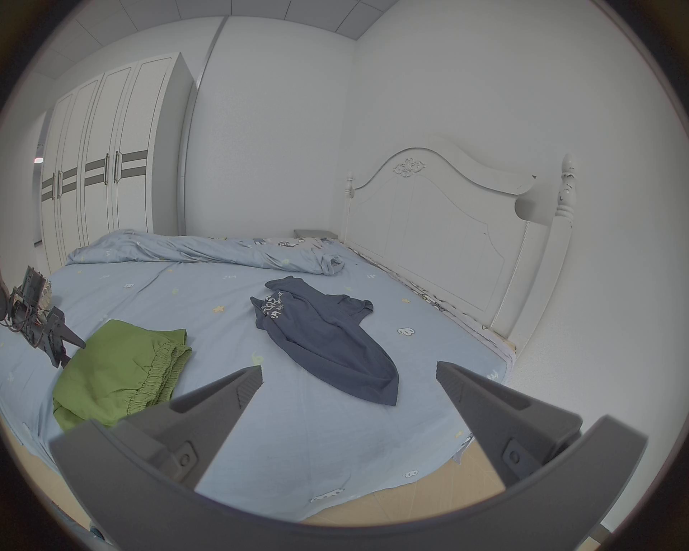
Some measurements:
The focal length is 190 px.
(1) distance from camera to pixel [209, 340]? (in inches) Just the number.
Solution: 13.4
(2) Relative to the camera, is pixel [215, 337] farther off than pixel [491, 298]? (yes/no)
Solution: no
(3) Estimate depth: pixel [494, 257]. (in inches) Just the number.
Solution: 20.2
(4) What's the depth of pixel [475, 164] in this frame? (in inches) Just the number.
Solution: 20.5
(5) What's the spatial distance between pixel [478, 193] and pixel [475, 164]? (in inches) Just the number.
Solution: 4.5
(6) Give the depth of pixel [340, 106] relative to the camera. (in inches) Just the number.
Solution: 62.1
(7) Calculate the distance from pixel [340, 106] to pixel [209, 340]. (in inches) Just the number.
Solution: 91.9
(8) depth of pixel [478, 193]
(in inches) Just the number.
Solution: 21.1
